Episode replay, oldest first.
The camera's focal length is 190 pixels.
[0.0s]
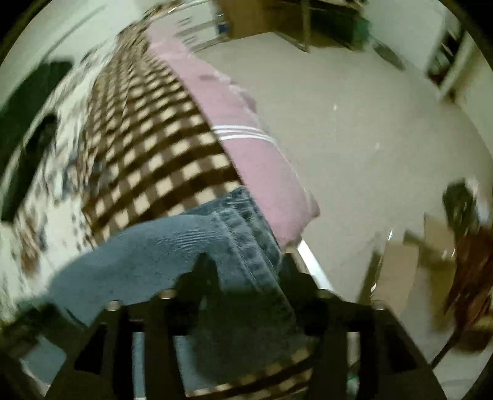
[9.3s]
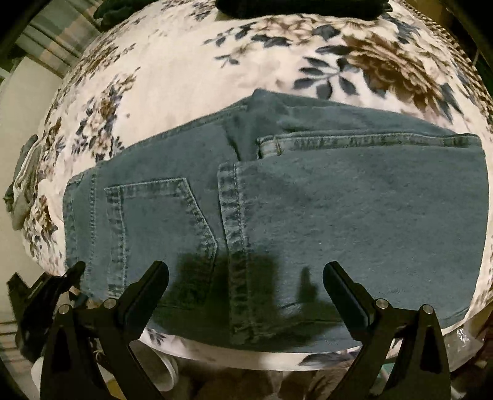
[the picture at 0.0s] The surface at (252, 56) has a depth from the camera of 72.8 centimetres.
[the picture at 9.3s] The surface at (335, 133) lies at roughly 13.4 centimetres from the camera.
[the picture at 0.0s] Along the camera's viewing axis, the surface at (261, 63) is 69.8 centimetres out.
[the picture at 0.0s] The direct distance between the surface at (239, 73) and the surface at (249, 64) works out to 9.8 centimetres.
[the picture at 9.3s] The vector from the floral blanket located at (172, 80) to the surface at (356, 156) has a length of 24.9 centimetres.
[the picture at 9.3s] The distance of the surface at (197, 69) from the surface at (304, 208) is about 22.6 centimetres.
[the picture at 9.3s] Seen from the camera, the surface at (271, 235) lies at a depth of 14.4 centimetres.
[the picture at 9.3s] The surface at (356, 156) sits 12.8 centimetres from the camera.
